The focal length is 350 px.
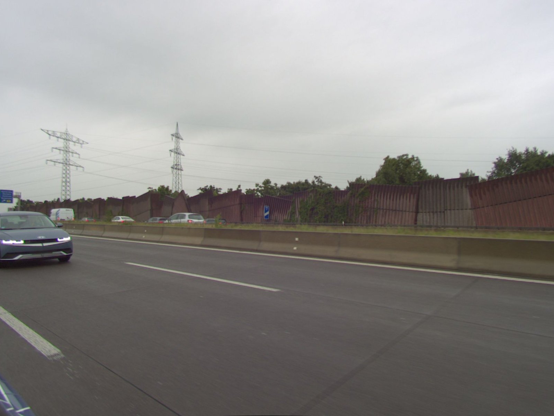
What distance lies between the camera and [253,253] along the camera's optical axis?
12.7 m

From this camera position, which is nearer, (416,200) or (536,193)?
(536,193)

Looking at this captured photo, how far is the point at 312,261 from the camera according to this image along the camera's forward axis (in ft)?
34.2

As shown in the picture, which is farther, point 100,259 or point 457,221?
point 457,221

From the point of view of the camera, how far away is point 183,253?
12739 millimetres

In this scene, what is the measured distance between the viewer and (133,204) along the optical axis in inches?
2475

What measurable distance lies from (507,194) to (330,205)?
15.3 meters

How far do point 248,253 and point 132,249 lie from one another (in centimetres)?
573

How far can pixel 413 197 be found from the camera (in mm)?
30499

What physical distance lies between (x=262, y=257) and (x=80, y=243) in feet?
38.5

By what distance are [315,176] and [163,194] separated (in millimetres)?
33448

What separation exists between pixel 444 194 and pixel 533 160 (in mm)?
47179

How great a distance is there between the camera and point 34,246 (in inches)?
468

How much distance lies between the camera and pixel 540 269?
784cm

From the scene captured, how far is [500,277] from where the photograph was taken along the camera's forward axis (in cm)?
772

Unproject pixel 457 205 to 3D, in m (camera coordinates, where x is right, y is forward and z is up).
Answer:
(14.76, 28.58, 0.22)

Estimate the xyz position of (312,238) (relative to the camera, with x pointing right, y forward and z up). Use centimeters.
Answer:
(120, 1194, -102)

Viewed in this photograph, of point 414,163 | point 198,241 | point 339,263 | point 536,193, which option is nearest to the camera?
point 339,263

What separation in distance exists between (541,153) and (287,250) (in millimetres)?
73052

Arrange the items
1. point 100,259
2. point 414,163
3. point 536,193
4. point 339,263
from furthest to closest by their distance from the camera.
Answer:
point 414,163 → point 536,193 → point 100,259 → point 339,263

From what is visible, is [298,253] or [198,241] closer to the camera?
[298,253]

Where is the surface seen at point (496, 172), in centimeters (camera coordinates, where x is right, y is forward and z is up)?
(4617, 7379, 733)

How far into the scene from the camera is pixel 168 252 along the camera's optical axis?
13.3m
